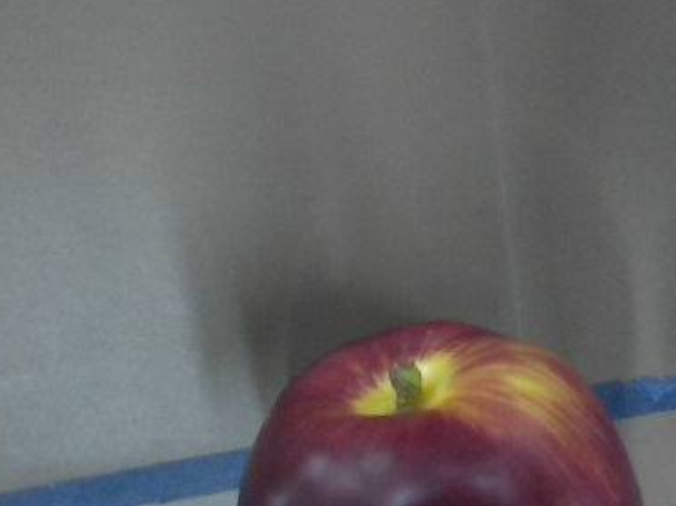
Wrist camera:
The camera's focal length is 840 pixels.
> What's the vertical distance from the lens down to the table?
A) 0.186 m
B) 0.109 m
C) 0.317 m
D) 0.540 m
A) 0.186 m
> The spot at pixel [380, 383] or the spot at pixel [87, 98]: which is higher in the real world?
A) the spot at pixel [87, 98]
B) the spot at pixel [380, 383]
B) the spot at pixel [380, 383]
